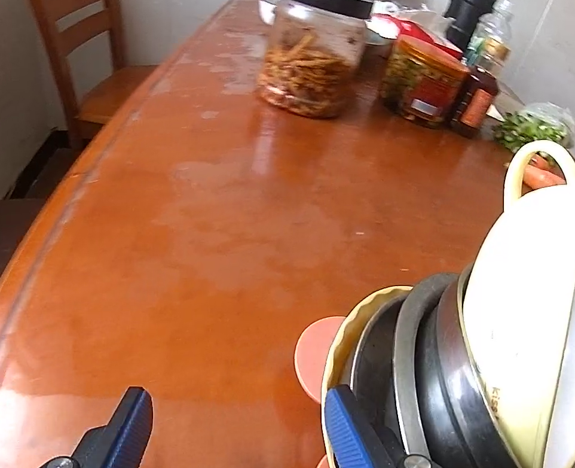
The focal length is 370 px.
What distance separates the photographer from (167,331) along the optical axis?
7.05 inches

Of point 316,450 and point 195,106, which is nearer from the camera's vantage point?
point 316,450

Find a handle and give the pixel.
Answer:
(514, 178)

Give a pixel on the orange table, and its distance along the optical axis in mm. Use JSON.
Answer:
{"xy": [220, 215], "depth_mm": 246}

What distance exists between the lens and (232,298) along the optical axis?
0.20 meters

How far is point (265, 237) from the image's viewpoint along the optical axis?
242 millimetres

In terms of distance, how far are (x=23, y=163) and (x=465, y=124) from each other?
1.33m

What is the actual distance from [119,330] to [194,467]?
8.1cm

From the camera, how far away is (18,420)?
12.3cm

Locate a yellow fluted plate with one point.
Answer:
[335,359]

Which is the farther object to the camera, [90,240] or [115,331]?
[90,240]

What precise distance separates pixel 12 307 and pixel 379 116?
0.42 m

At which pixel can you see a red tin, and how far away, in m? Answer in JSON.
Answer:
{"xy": [421, 80], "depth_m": 0.408}

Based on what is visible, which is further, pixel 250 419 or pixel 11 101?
pixel 11 101

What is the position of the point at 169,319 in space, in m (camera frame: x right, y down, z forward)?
(-0.063, 0.045, 0.184)

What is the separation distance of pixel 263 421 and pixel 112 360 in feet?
0.27

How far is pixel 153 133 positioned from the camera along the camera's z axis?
29.5 centimetres

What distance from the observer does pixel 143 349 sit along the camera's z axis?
16.9 cm

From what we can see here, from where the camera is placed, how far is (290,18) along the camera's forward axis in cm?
30.6

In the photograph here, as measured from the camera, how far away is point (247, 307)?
20.2 cm

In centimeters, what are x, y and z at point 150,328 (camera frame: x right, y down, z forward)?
(-7.2, 4.8, 17.8)
